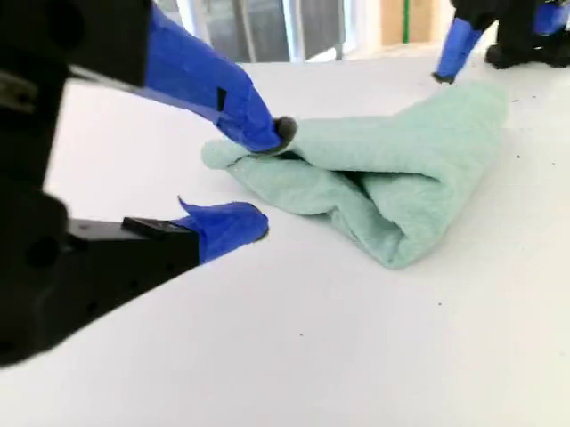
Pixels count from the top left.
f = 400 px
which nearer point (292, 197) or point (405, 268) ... point (405, 268)
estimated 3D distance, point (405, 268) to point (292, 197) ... 11 cm
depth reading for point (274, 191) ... 32 cm
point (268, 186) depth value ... 32 cm
